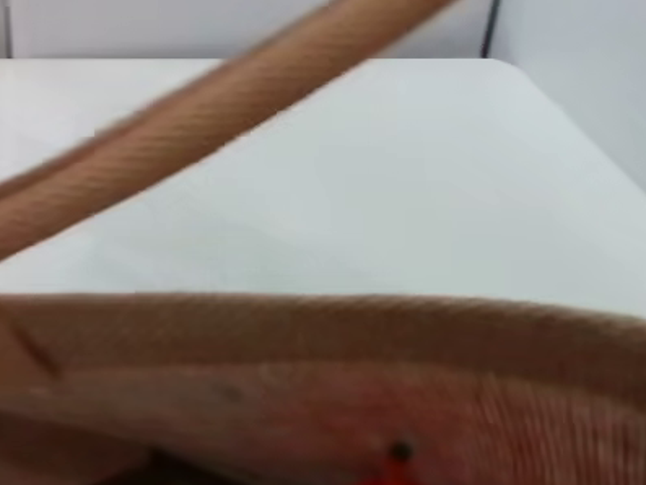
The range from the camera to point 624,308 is 0.524 m.
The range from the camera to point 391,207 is 0.598 m.
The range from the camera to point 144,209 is 0.566 m.
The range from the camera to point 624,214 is 0.617 m.
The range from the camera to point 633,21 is 0.662 m.
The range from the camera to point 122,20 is 0.759 m.
